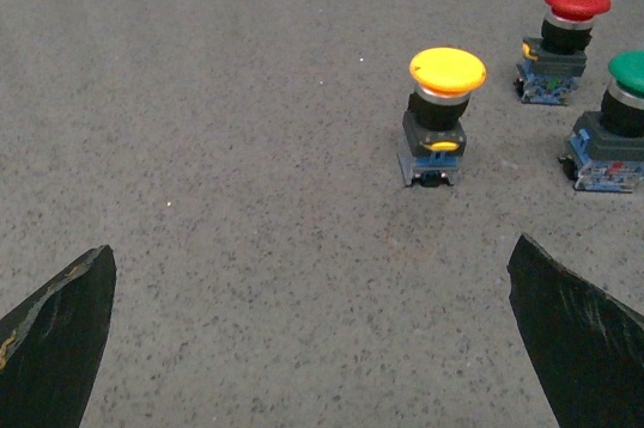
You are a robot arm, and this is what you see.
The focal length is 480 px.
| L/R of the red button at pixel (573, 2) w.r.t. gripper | Right. |
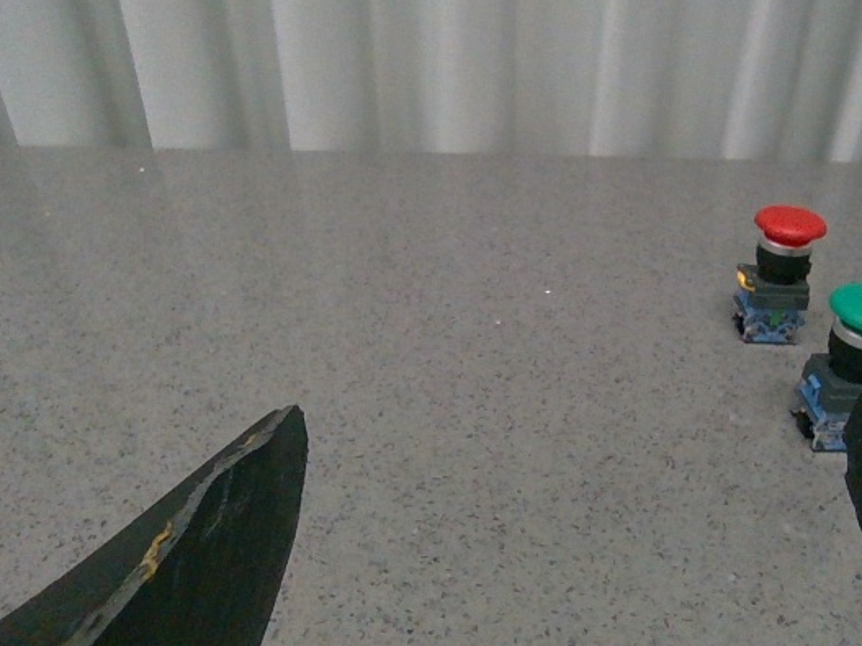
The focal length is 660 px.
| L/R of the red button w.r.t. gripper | Right. |
